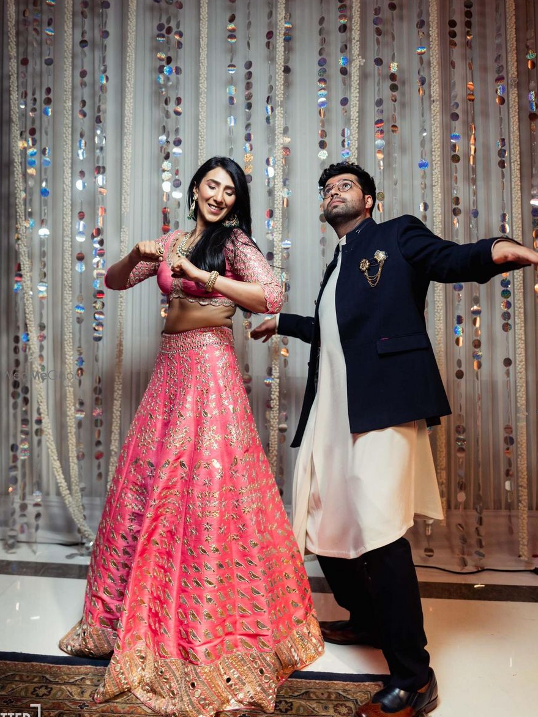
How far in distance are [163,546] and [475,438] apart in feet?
5.88

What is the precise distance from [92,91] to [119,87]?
0.14 meters

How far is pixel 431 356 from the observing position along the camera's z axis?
1.78 metres

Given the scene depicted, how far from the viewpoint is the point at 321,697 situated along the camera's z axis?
177 cm

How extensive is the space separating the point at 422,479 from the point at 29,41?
290 centimetres

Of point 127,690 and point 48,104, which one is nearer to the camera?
point 127,690

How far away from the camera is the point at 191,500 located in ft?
5.96

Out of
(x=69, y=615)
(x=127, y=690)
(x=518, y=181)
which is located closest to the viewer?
(x=127, y=690)

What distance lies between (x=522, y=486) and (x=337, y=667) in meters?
1.39

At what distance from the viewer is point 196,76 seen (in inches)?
117

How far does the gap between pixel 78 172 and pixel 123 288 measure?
118 cm

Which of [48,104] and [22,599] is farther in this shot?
[48,104]

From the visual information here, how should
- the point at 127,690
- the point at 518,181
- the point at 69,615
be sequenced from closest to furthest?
1. the point at 127,690
2. the point at 69,615
3. the point at 518,181

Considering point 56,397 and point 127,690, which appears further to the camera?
point 56,397

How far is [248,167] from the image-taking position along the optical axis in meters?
2.87

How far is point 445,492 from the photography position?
2891 millimetres

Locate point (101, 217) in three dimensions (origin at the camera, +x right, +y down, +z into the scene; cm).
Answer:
(-86, -72, 293)

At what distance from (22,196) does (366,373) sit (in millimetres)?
2143

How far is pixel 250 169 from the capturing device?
9.44 ft

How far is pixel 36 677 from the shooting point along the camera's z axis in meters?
1.82

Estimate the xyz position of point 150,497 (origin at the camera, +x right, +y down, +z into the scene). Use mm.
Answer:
(-379, 443, 1824)

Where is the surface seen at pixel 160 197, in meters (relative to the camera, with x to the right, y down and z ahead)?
(-0.56, -0.84, 2.96)

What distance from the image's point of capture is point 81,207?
2.99m
